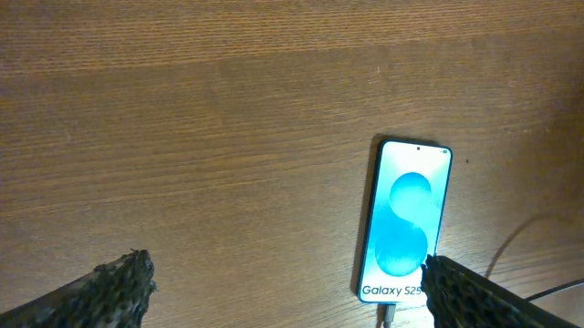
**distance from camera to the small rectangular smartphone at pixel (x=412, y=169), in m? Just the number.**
0.28

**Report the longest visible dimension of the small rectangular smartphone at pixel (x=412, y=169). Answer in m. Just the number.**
0.16

